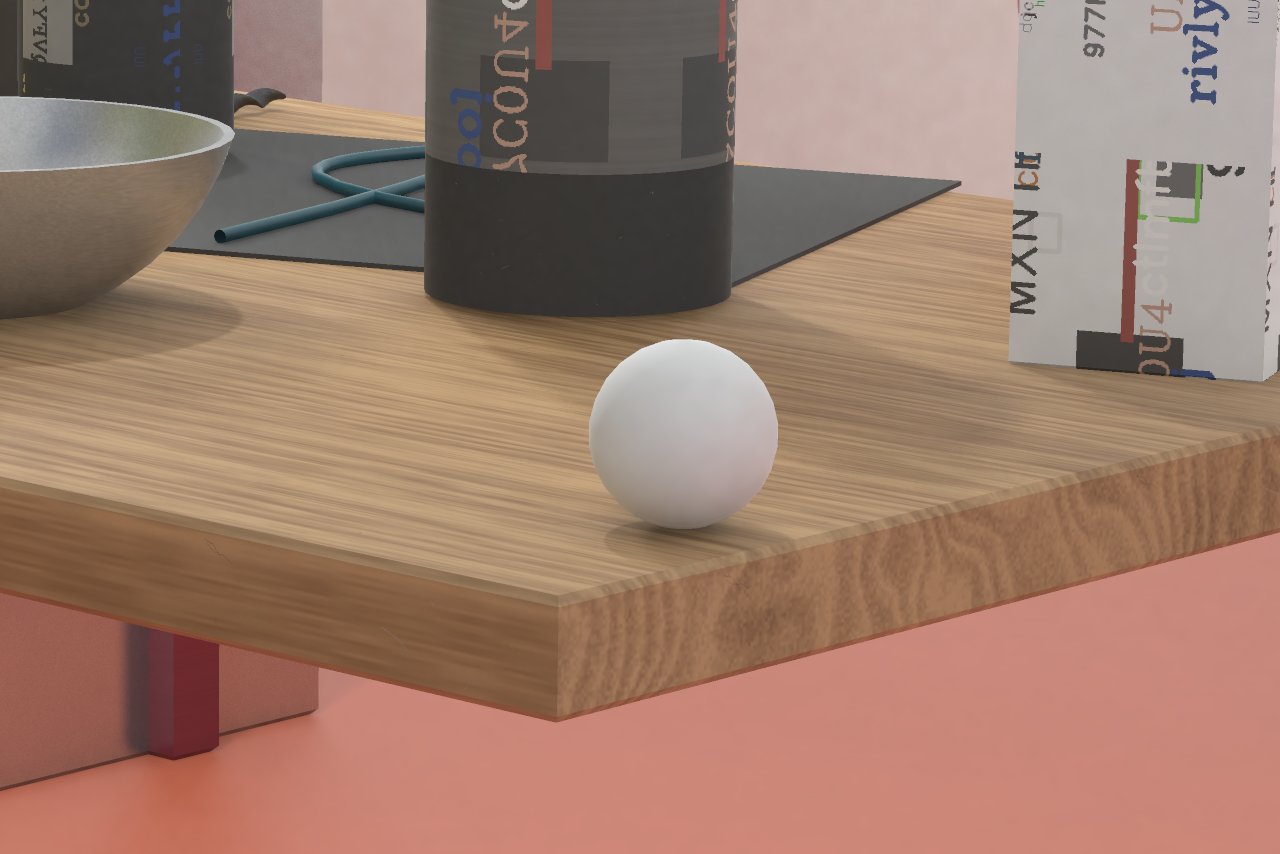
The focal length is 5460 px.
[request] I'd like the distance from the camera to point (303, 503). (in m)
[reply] 1.28 metres.
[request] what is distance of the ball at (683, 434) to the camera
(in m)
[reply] 1.23 metres.
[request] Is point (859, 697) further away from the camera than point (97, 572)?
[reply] Yes.
